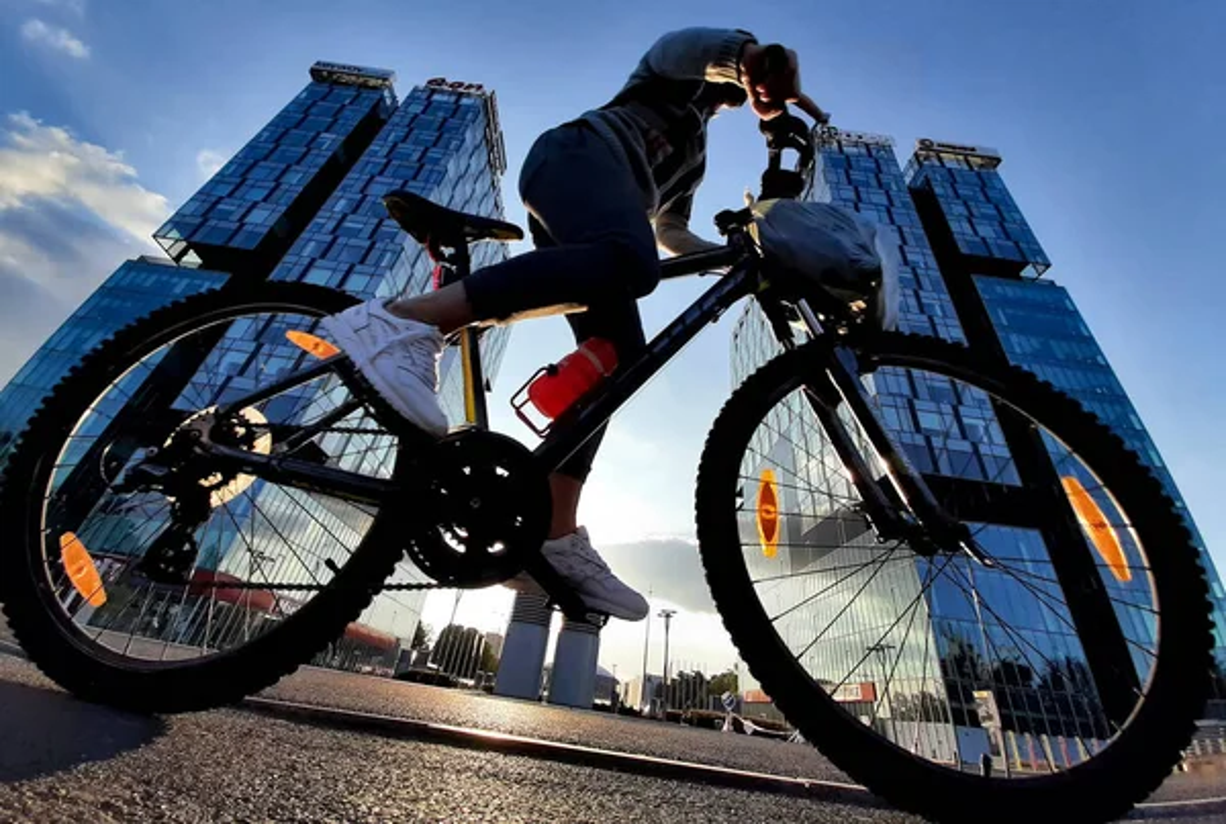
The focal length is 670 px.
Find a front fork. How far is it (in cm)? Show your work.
Pixel: (900, 473)
Edge pixels: (775, 301), (936, 551)
Span in the image = √((936 − 775)² + (551 − 301)²) = 297 px
Real span ≈ 47.0 cm
Distance = focal length × real span / span in the image = 670 × 47.0 / 297 = 106.0 cm
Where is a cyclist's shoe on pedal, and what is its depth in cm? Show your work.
Pixel: (587, 577)
Edge pixels: (542, 555), (646, 610)
Span in the image = √((646 − 542)² + (610 − 555)²) = 118 px
Real span ≈ 19.0 cm
Distance = focal length × real span / span in the image = 670 × 19.0 / 118 = 107.9 cm
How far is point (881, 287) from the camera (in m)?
1.08
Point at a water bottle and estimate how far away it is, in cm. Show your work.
Pixel: (573, 377)
Edge pixels: (534, 405), (611, 346)
Span in the image = √((611 − 534)² + (405 − 346)²) = 97 px
Real span ≈ 15.5 cm
Distance = focal length × real span / span in the image = 670 × 15.5 / 97 = 107.1 cm
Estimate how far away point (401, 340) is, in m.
0.92
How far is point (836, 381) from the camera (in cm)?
110.4
